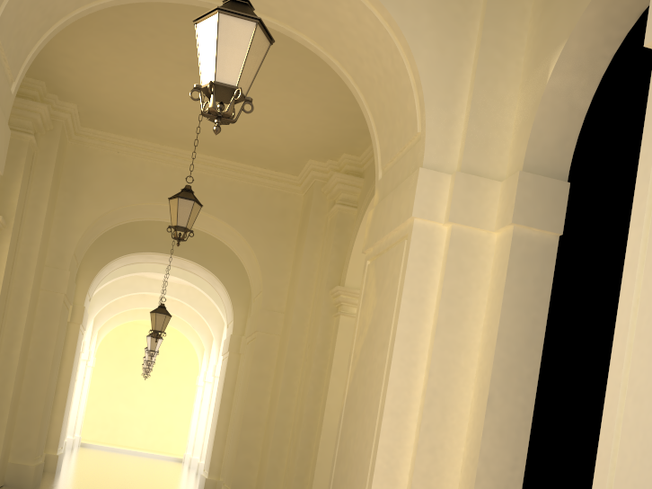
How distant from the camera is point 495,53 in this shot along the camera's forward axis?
23.6 feet

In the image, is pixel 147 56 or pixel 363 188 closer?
pixel 147 56

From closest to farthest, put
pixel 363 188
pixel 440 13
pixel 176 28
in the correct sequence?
pixel 440 13 → pixel 176 28 → pixel 363 188

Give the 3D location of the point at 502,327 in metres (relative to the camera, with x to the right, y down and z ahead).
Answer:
(1.41, 0.66, 6.36)

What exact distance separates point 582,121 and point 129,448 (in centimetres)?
3373

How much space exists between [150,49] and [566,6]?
6500mm

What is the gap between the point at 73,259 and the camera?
1458 centimetres

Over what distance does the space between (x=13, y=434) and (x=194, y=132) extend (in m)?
6.19

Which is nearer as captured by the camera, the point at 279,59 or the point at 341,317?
the point at 279,59

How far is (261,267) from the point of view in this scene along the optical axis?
49.7ft

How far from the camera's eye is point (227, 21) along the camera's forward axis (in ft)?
16.0

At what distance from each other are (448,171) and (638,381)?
3.88 m

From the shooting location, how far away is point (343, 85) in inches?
459

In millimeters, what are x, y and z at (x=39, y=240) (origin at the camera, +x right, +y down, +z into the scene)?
(-4821, -79, 13301)

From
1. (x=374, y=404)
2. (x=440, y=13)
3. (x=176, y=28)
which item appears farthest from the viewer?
(x=176, y=28)

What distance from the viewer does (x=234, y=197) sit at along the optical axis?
15.3 metres

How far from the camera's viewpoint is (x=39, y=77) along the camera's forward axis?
12939 millimetres

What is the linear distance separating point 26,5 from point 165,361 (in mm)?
34716

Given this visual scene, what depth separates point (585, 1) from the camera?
20.8ft

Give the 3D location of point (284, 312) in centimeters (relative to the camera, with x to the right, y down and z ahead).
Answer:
(-79, 128, 1506)

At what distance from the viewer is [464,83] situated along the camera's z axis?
23.5ft

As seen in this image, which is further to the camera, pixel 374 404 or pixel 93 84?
pixel 93 84

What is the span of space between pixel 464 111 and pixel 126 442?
35.5m
